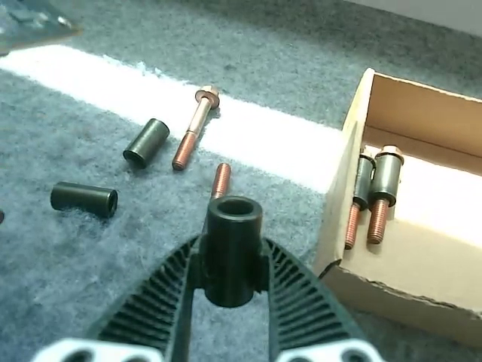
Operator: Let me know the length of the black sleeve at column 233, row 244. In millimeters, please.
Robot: ~38 mm
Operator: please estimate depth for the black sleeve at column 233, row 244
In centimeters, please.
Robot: ~11.1 cm
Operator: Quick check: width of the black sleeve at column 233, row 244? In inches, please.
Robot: ~0.8 in
